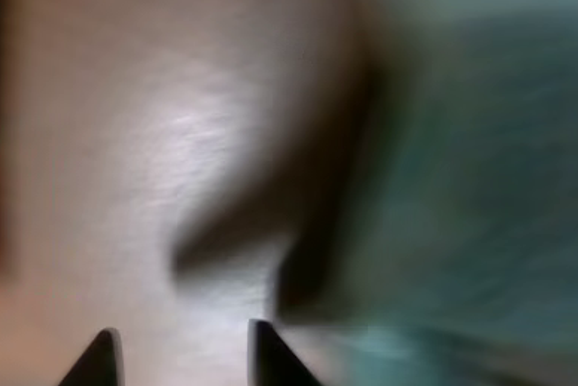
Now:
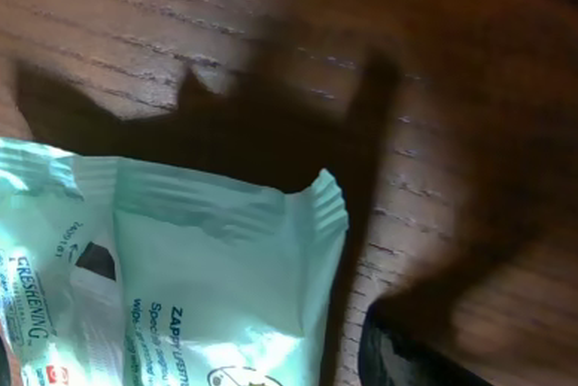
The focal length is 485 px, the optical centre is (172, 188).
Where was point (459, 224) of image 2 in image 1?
out of view
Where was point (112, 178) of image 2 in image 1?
out of view
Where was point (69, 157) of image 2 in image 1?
out of view
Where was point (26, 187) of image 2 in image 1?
out of view
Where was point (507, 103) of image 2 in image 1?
out of view
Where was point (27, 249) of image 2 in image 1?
out of view
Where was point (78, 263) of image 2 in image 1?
out of view
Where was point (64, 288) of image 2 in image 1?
out of view
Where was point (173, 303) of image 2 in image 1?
out of view
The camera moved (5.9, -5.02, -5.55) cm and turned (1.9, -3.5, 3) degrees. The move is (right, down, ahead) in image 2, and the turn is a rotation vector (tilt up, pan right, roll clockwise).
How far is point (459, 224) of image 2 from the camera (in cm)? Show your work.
Match in image 1: out of view, so can't triangulate
Depth by eye ≈ 7.9 cm
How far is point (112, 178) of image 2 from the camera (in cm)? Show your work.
Match in image 1: out of view, so can't triangulate
Depth by eye ≈ 9.0 cm
